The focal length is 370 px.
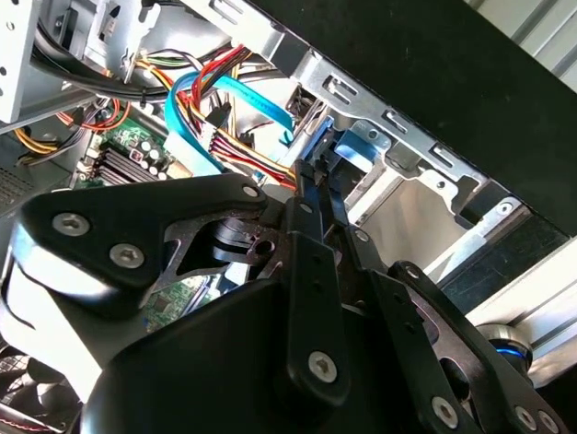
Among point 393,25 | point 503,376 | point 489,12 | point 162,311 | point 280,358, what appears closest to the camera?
point 280,358

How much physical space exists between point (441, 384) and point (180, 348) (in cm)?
5.2

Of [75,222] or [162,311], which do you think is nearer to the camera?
[75,222]

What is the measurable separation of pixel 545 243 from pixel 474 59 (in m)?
0.077

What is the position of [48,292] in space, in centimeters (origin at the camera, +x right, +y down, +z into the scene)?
(-4.5, 1.4, 6.7)

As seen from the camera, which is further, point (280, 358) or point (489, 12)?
point (489, 12)

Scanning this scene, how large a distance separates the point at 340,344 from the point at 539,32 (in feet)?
0.949

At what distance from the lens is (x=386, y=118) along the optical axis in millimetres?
130

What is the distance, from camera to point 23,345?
79 mm

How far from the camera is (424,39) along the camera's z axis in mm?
111

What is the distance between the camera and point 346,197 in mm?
165

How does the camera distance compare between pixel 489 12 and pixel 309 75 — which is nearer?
pixel 309 75

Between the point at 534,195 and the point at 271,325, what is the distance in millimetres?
111

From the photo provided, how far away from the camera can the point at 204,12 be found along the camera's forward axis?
12.2 centimetres

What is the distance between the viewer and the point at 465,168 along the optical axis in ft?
0.442

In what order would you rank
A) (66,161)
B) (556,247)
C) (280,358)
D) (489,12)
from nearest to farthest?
(280,358), (556,247), (489,12), (66,161)

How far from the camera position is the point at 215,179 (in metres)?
0.110

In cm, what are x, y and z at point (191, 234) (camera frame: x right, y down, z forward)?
(-2.6, 0.5, 9.7)

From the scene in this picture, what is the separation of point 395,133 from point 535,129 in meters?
0.045

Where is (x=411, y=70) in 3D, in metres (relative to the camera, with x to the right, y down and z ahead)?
(0.040, -0.047, 0.116)

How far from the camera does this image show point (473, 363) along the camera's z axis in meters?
0.096

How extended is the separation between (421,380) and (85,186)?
364 mm

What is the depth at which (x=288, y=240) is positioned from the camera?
0.325 feet
